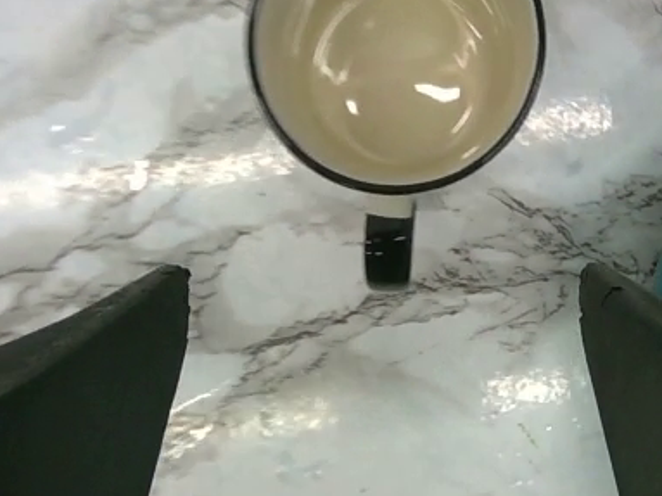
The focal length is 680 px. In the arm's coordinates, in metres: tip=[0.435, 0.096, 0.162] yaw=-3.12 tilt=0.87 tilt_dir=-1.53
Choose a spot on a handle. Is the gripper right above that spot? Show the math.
Handle: at (391, 218)
Spot straight below the gripper: (395, 255)
Gap right in the picture ≈ -0.001 m
Gap up in the picture ≈ 0.011 m
Picture right, in the arm's axes = (cos(yaw), sin(yaw)) = (cos(-3.12), sin(-3.12)) = (-1.000, -0.022)
Picture up, in the arm's axes = (-sin(yaw), cos(yaw)) = (0.022, -1.000)
Move = gap right · picture right + gap up · picture up = -0.001 · (-1.000, -0.022) + 0.011 · (0.022, -1.000) = (0.001, -0.011) m
New position = tip + move = (0.435, 0.096) + (0.001, -0.011) = (0.436, 0.085) m
Length of the move = √(0.001² + (-0.011)²) = 0.011 m
Lined up (within 0.02 m)? 0.011 < 0.02, so yes
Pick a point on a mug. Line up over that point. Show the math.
Mug: at (398, 42)
Spot straight below the gripper: (395, 255)
Gap right in the picture ≈ -0.001 m
Gap up in the picture ≈ 0.082 m
Picture right, in the arm's axes = (cos(yaw), sin(yaw)) = (cos(-3.12), sin(-3.12)) = (-1.000, -0.022)
Picture up, in the arm's axes = (-sin(yaw), cos(yaw)) = (0.022, -1.000)
Move = gap right · picture right + gap up · picture up = -0.001 · (-1.000, -0.022) + 0.082 · (0.022, -1.000) = (0.003, -0.082) m
New position = tip + move = (0.435, 0.096) + (0.003, -0.082) = (0.438, 0.014) m
Length of the move = √(0.003² + (-0.082)²) = 0.082 m
Lined up before the move (within 0.02 m)? 0.082 ≥ 0.02, so no
